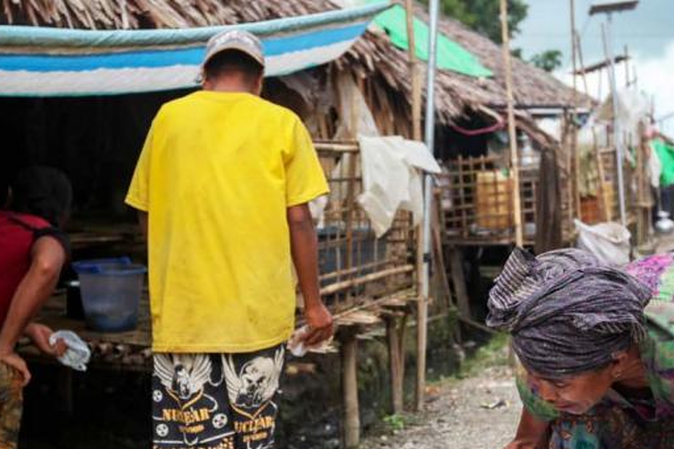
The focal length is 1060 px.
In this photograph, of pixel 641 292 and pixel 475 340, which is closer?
pixel 641 292

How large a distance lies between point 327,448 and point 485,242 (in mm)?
4472

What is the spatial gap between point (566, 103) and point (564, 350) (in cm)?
1167

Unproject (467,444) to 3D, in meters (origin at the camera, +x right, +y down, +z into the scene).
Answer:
(0.68, 1.15, 5.46)

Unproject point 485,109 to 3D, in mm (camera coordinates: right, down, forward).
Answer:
(1341, -1032, 9623)

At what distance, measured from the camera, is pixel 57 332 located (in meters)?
4.19

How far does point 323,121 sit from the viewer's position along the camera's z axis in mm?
6980

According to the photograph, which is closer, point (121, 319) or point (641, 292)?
point (641, 292)

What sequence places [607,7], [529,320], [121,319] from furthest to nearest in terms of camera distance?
[607,7]
[121,319]
[529,320]

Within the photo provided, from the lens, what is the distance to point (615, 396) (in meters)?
2.44

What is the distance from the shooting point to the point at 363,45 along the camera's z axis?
647 cm

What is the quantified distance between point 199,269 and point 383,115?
417cm

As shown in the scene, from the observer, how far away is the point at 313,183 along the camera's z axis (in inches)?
143

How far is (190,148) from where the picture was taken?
345 centimetres

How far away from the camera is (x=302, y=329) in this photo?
178 inches

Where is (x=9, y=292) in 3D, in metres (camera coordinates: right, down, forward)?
(-1.23, 0.26, 3.98)

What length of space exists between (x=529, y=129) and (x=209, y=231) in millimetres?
8374

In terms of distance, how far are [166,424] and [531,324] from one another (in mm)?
1792

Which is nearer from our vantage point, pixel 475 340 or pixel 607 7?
pixel 475 340

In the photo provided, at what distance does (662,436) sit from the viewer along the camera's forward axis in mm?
2586

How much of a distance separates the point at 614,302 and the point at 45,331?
2640mm

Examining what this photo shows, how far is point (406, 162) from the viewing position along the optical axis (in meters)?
5.45

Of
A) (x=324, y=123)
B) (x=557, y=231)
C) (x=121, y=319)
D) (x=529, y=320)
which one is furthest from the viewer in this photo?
(x=557, y=231)
